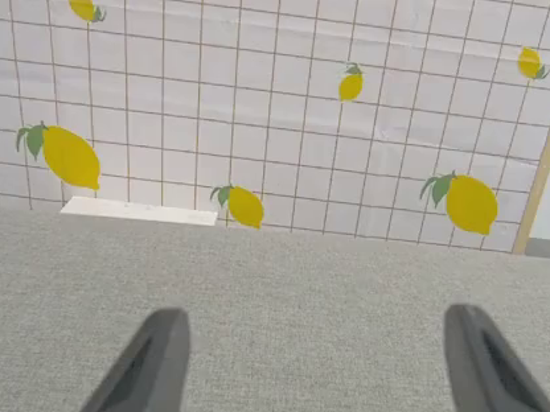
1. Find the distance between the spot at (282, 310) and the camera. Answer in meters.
In camera coordinates, the spot at (282, 310) has a depth of 0.349m.
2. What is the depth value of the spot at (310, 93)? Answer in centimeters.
Seen from the camera, the spot at (310, 93) lies at a depth of 87.7cm.
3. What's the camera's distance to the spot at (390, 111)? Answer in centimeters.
In camera coordinates, the spot at (390, 111) has a depth of 87.9cm.
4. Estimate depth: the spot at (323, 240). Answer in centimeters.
Measured from the camera, the spot at (323, 240) is 43.6cm away.
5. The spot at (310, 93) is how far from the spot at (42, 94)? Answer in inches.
Taking depth into account, the spot at (42, 94) and the spot at (310, 93) are 13.9in apart.
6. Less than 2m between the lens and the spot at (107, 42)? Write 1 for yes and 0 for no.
1
